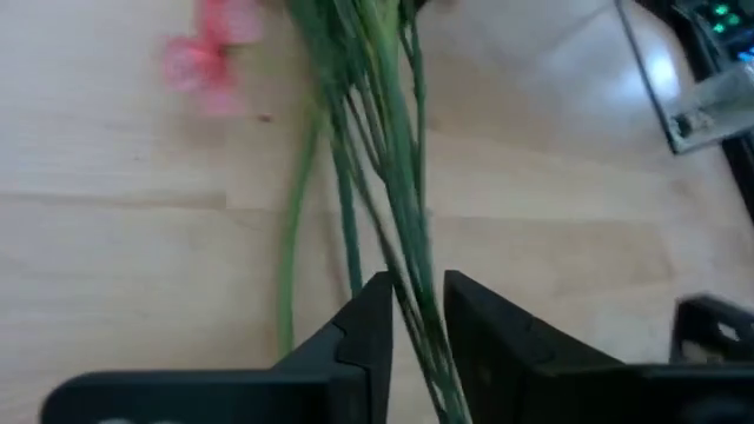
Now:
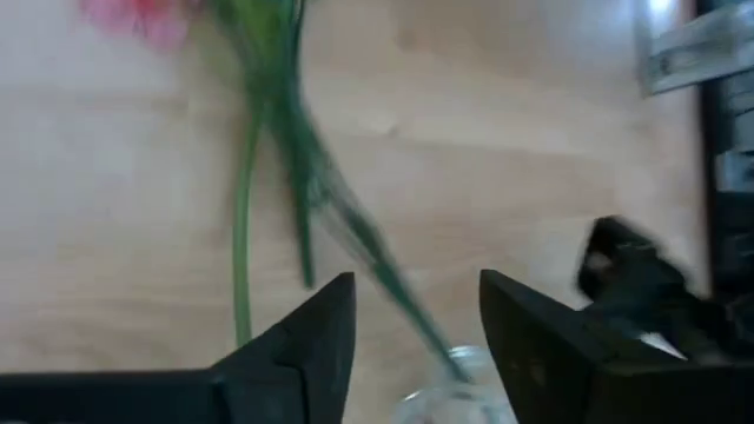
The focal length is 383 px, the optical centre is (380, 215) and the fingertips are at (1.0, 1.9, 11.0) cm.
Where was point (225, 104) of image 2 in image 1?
[266, 202]
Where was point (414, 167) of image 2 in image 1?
[455, 247]
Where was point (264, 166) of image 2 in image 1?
[307, 257]
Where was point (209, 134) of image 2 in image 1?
[251, 229]
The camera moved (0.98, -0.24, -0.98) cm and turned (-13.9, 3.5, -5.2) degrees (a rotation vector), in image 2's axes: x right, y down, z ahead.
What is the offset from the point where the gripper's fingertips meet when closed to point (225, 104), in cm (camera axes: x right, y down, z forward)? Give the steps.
In image 1: (266, 202)
Lens distortion: small, but the shift is too small to rely on once the turn is undone
Estimated depth: about 14.3 cm
Right of the camera = (x - centre x) * depth / focal length = (225 - 380) * 14.3 / 383 = -5.8 cm
Down from the camera = (y - centre y) * depth / focal length = (104 - 215) * 14.3 / 383 = -4.1 cm
Offset = (right, down, depth) - fingertips = (-5.8, -4.1, 14.3) - (1.0, 1.9, 11.0) = (-6.8, -6.0, 3.3) cm
Between the fingers? no
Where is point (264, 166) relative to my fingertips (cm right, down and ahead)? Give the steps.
In image 1: (307, 257)
Lens distortion: small
Without the rotation = (307, 257) rotated by (13.9, -3.5, 5.2) degrees = (283, 156)
Disparity in x = 283 - 264 = 19 px
Pixels from centre = 283 - 380 = -97 px
Depth = (focal length * move right - pixels from centre * move ahead) / disparity = (383 * 0.98 - (-97) * (-0.98)) / 19 = (375.34 - 95.06) / 19 = 280.28 / 19 = 14.8 cm
Right of the camera = (x - centre x) * depth / focal length = (264 - 380) * 14.8 / 383 = -4.5 cm
Down from the camera = (y - centre y) * depth / focal length = (166 - 215) * 14.8 / 383 = -1.9 cm
Offset = (right, down, depth) - fingertips = (-4.5, -1.9, 14.8) - (1.0, 1.9, 11.0) = (-5.5, -3.8, 3.8) cm
Between the fingers? no
